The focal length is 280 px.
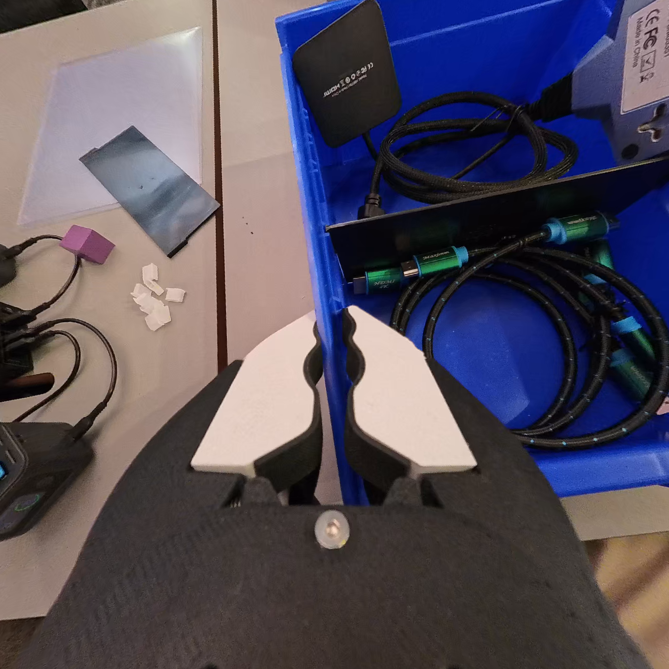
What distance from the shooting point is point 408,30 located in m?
0.188

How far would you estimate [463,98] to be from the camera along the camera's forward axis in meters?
0.207

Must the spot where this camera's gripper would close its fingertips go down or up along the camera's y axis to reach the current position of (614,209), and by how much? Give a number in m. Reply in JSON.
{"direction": "up", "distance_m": 0.067}

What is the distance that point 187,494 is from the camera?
0.058 m

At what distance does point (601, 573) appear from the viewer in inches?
7.23

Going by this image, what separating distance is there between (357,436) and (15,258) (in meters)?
0.428

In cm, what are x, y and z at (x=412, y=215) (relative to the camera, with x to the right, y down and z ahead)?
(4.1, -6.4, 15.0)

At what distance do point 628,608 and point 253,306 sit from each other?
314 millimetres

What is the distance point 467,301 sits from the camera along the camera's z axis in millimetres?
206

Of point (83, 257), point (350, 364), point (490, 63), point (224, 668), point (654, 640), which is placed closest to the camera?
point (224, 668)

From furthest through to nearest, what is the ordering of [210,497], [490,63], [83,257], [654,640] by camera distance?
[83,257]
[490,63]
[654,640]
[210,497]

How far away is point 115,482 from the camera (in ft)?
0.709

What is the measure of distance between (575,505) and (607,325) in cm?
10.9

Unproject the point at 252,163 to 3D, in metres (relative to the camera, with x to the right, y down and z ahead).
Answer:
(-0.082, -0.173, 0.283)

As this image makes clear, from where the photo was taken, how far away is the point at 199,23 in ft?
1.239

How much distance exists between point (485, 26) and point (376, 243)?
0.172m

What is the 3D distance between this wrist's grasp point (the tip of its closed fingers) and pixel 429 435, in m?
0.085

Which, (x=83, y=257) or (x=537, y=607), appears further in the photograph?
(x=83, y=257)

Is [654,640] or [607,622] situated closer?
[607,622]

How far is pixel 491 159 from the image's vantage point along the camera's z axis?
24.2 cm

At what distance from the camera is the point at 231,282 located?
0.802ft

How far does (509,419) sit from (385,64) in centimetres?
24.4

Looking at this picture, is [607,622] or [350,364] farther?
[350,364]

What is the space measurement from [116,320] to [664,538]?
17.68 inches

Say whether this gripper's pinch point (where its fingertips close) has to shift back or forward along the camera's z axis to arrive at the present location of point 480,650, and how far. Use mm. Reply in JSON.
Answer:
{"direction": "back", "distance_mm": 106}

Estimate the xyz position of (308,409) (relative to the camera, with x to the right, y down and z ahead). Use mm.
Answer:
(-7, 20, 76)

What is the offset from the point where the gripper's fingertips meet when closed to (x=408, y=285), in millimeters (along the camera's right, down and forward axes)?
(51, -24, 51)
